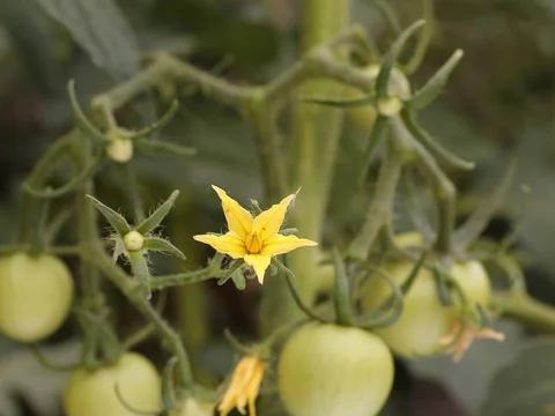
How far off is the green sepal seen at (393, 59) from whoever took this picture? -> 25.7 cm.
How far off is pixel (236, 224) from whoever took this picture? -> 21.4 cm.
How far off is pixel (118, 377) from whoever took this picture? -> 28.5 cm.
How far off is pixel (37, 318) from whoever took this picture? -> 29.4 cm.
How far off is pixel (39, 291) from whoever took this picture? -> 28.9 cm.
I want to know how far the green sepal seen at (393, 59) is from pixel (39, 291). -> 8.8 cm.
